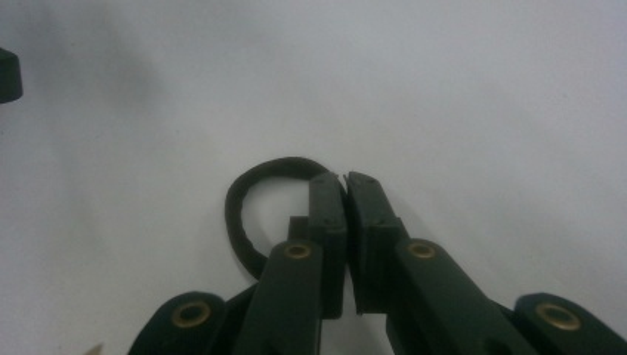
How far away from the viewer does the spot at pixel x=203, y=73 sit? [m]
0.151 m
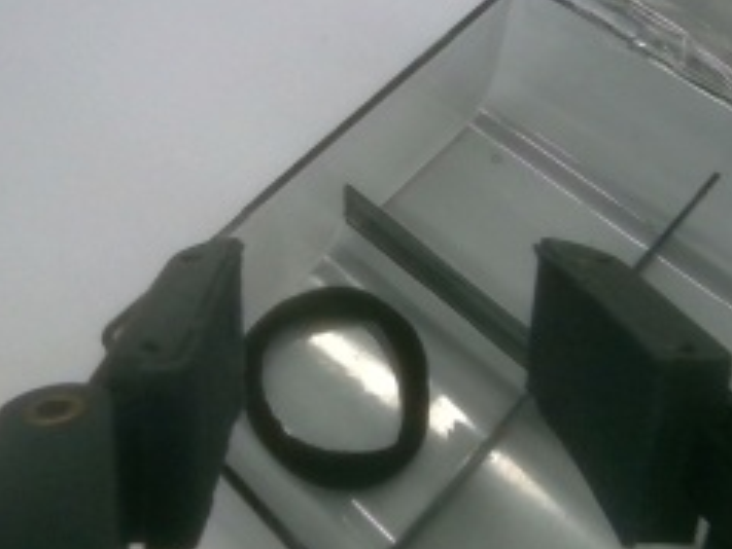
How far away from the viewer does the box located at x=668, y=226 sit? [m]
0.173 m
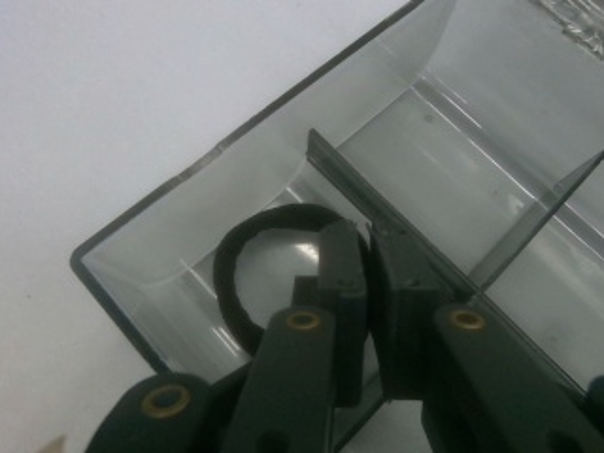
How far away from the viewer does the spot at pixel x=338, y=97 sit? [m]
0.108 m
